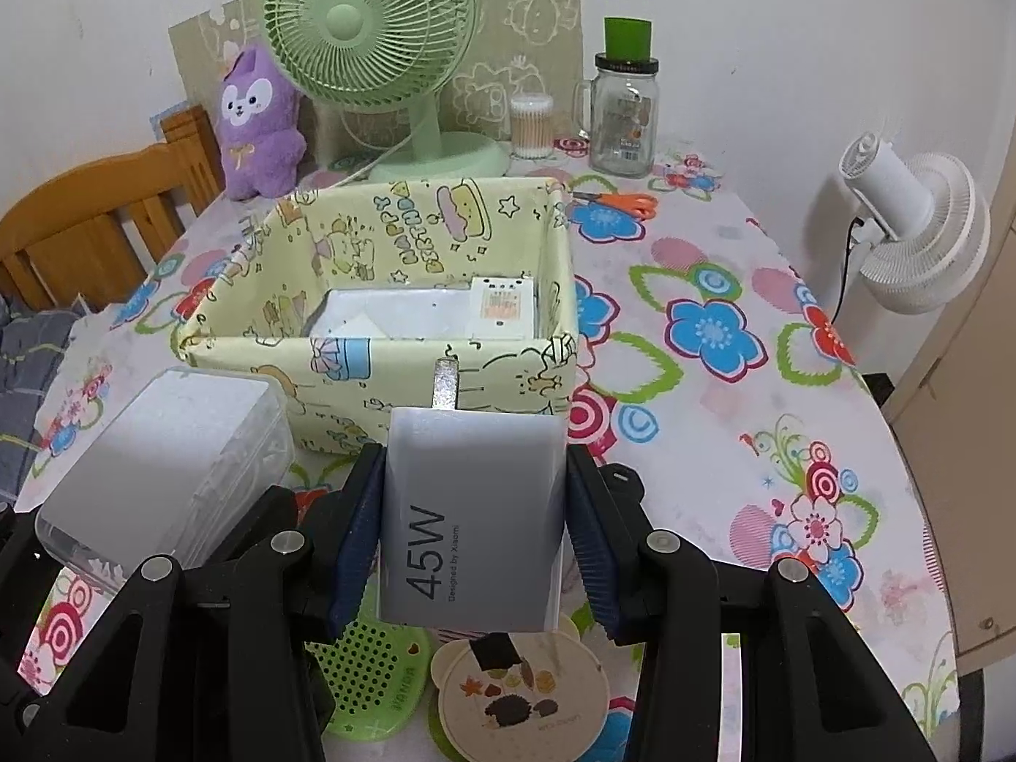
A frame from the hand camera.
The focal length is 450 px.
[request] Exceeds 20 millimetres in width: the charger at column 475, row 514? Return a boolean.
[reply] true
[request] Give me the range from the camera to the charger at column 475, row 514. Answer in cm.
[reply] around 10.1 centimetres
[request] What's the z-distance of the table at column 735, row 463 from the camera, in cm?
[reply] around 22.5 centimetres
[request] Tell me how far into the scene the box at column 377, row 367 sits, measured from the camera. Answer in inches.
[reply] around 7.2 inches
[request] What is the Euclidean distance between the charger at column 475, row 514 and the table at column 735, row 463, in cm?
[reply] around 19.9 centimetres
